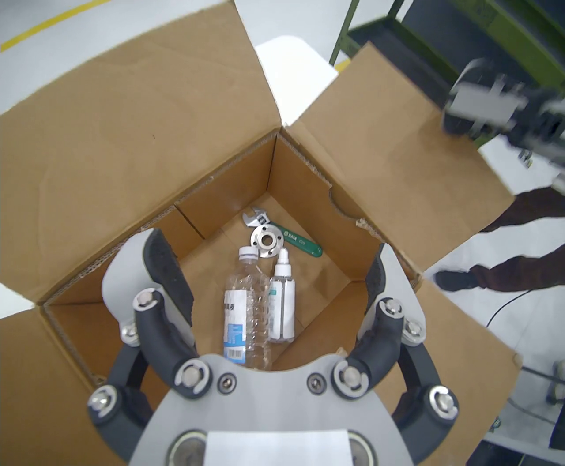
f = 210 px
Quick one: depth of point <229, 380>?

61 mm

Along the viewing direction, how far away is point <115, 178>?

177 mm

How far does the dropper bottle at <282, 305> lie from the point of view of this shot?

314 mm

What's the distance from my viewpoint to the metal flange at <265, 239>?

361 mm

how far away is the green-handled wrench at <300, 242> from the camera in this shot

367 mm

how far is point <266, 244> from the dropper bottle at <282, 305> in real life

103 mm

